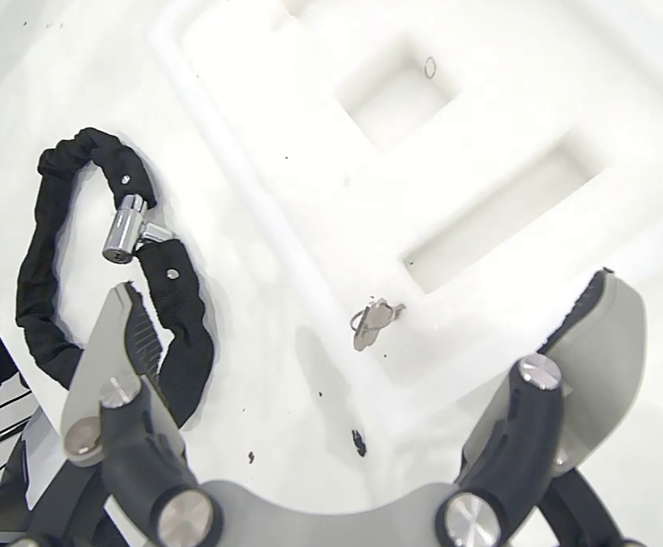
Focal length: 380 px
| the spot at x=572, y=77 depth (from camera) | 0.17 m. |
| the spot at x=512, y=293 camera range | 0.17 m. |
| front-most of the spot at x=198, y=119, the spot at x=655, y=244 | The spot at x=655, y=244. |
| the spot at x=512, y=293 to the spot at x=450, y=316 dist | 0.03 m. |
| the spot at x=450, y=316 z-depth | 0.18 m. |
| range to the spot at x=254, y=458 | 0.25 m. |
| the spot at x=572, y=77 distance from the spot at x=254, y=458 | 0.28 m. |
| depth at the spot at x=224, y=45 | 0.24 m. |
